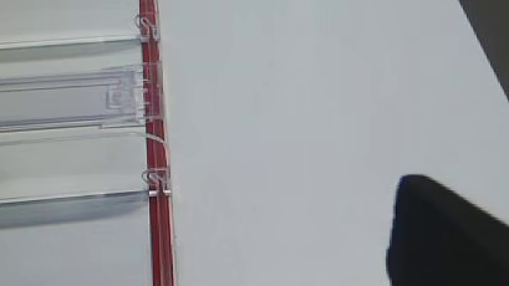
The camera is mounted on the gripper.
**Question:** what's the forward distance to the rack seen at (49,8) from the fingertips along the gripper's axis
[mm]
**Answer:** 281 millimetres

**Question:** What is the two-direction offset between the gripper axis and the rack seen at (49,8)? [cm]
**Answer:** left by 8.6 centimetres, down by 3.7 centimetres

